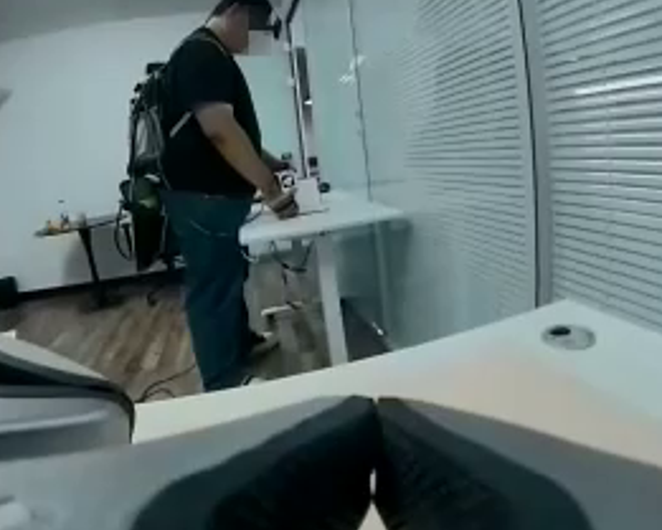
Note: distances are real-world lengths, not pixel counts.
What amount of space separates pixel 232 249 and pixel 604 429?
151.5cm

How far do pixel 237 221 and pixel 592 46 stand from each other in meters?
1.381

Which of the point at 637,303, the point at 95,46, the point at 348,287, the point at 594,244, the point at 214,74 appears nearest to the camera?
the point at 637,303

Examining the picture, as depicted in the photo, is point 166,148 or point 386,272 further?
point 386,272

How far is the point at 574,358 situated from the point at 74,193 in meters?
4.193

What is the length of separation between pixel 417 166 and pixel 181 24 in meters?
3.371

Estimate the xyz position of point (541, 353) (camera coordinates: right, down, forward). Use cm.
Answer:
(23.8, 10.8, 40.0)

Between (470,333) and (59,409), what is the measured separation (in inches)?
18.11

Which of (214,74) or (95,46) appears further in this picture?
(95,46)

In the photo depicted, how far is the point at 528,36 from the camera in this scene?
0.632m

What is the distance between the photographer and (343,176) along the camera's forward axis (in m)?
2.253

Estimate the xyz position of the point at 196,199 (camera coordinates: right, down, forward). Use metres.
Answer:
(-0.538, -0.252, 1.480)

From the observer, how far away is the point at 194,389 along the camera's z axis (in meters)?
1.911

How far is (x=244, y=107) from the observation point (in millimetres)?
1404

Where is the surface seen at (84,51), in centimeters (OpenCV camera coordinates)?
(-249.6, -200.2, 312.6)

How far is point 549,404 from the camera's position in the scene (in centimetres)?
31.8

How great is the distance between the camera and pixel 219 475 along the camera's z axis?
7.7 cm

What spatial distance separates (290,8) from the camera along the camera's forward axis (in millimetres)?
3030

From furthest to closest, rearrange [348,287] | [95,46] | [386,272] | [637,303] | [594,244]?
[95,46]
[348,287]
[386,272]
[594,244]
[637,303]

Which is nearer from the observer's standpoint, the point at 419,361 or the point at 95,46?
the point at 419,361

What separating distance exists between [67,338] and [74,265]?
1244 mm

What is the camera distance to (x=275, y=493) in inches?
3.24

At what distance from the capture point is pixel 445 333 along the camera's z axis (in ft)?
4.326
